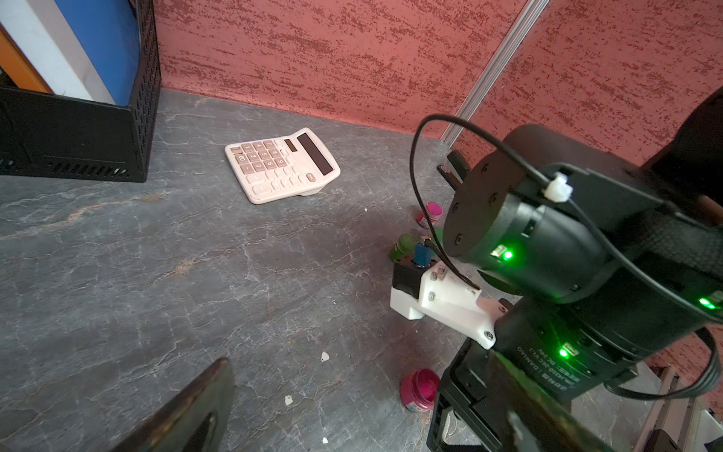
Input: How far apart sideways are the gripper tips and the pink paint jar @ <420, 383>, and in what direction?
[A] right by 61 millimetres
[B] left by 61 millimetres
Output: A
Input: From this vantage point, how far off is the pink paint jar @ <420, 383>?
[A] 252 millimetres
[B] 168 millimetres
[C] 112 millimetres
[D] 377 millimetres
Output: A
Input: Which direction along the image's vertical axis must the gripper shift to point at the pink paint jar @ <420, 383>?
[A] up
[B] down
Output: B
